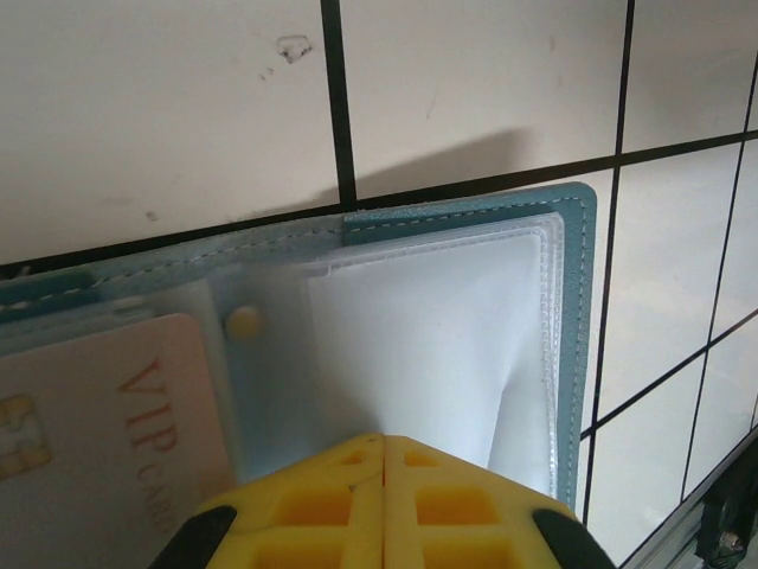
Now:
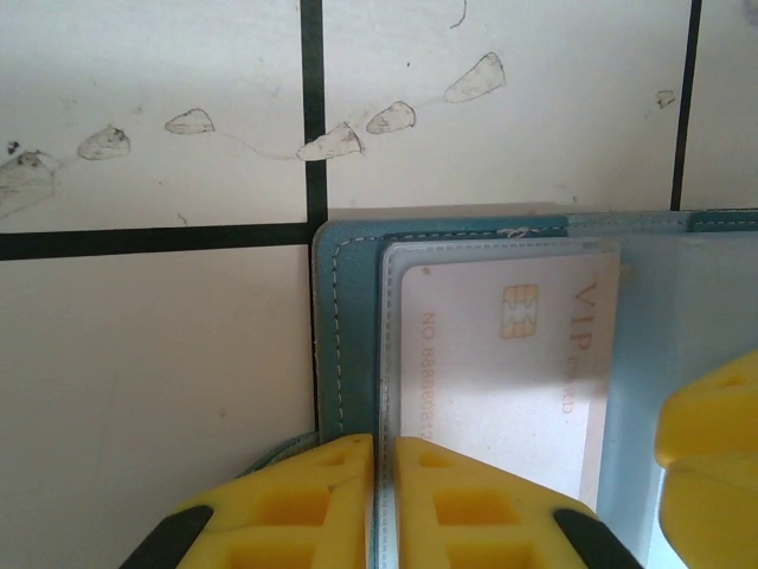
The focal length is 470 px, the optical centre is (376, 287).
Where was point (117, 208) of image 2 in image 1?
out of view
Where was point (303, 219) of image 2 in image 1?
out of view
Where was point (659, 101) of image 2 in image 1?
[284, 52]
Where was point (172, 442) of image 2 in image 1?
out of view
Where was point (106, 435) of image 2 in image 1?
out of view
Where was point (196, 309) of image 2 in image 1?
out of view
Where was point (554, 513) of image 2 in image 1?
on the gripper
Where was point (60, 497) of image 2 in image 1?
out of view
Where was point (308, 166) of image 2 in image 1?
out of view
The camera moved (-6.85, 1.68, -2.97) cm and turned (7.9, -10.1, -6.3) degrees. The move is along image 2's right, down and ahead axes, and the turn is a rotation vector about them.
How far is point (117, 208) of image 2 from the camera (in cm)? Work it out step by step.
Same point in image 1: out of view, so can't triangulate
Depth ≈ 7.3 cm
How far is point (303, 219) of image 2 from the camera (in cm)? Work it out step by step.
Same point in image 1: out of view, so can't triangulate
Depth ≈ 8.5 cm
